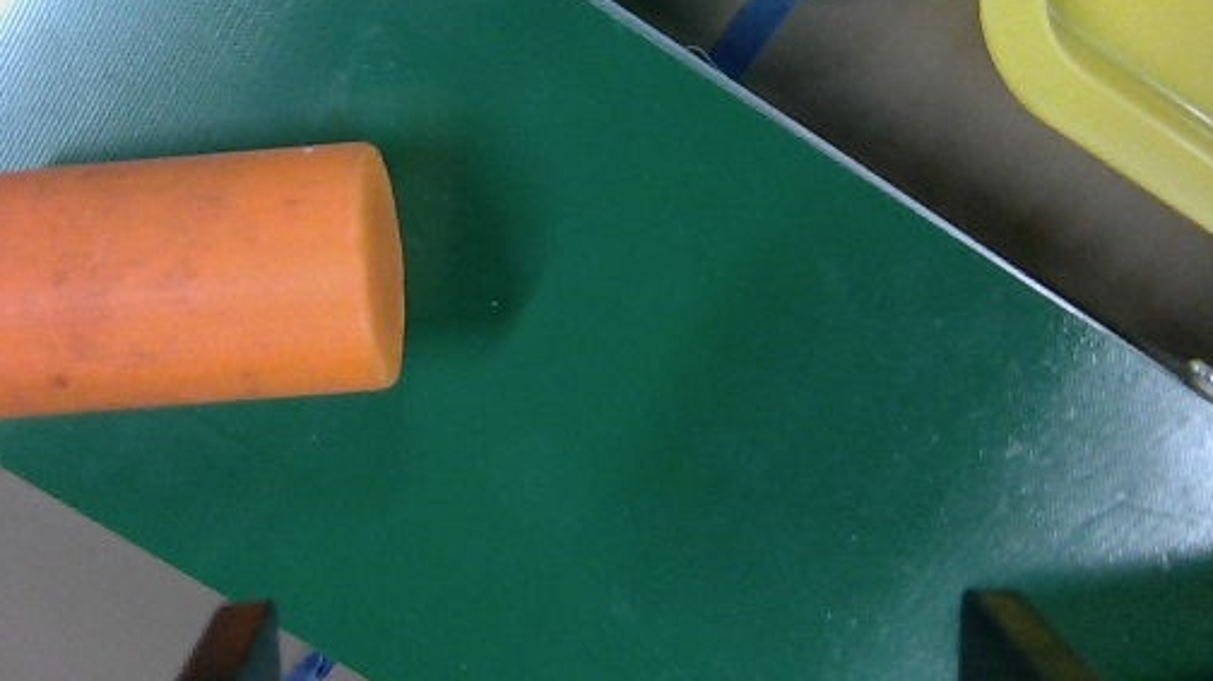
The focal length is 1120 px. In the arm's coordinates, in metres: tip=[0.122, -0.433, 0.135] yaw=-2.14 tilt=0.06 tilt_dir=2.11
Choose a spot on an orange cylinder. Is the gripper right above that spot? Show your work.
Orange cylinder: at (200, 277)
Spot straight below the gripper: (597, 443)
Error right in the image ~ -0.065 m
Error up in the image ~ 0.045 m
Image right, in the arm's axes = (cos(yaw), sin(yaw)) = (cos(-2.14), sin(-2.14)) = (-0.539, -0.842)
Image up, in the arm's axes = (-sin(yaw), cos(yaw)) = (0.842, -0.539)
Move = error right * image right + error up * image up = -0.065 * (-0.539, -0.842) + 0.045 * (0.842, -0.539) = (0.073, 0.030) m
New position = tip + move = (0.122, -0.433) + (0.073, 0.030) = (0.195, -0.403) m
Distance to move = sqrt(0.073**2 + 0.030**2) = 0.079 m
Lined up (within 0.02 m)? 0.079 >= 0.02, so no
